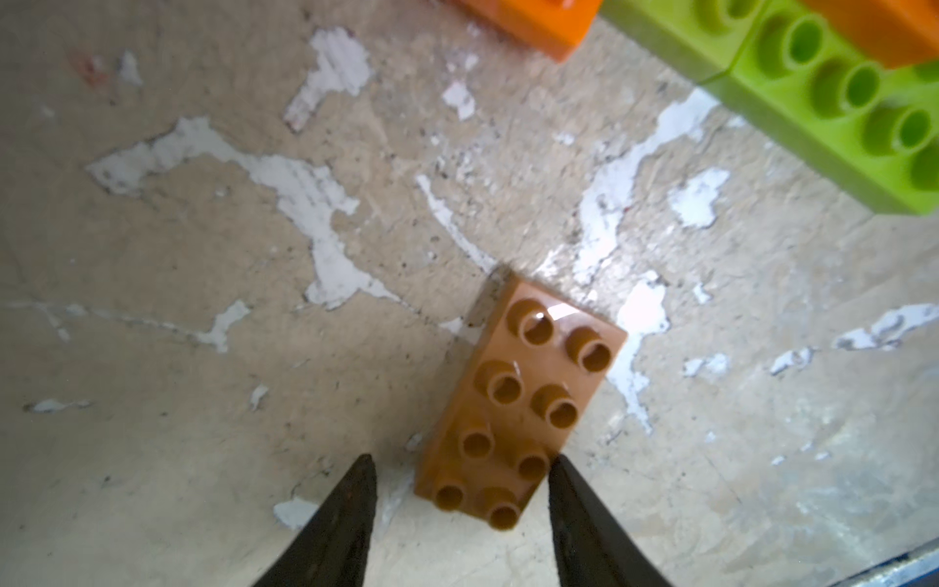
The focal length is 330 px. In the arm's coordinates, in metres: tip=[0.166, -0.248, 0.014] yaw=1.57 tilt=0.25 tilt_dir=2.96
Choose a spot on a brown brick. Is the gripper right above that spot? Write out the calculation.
Brown brick: at (518, 400)
Spot straight below the gripper: (465, 474)
Error right in the image ≈ 0.013 m
Error up in the image ≈ 0.026 m
Image right, in the arm's axes = (cos(yaw), sin(yaw)) = (cos(1.57), sin(1.57)) = (0.001, 1.000)
Image up, in the arm's axes = (-sin(yaw), cos(yaw)) = (-1.000, 0.001)
Move = error right × image right + error up × image up = 0.013 × (0.001, 1.000) + 0.026 × (-1.000, 0.001) = (-0.026, 0.013) m
Goal = tip + move = (0.166, -0.248) + (-0.026, 0.013) = (0.140, -0.235) m
Distance to move = √((-0.026)² + 0.013²) = 0.029 m
Lined up (within 0.02 m)? 0.029 ≥ 0.02, so no
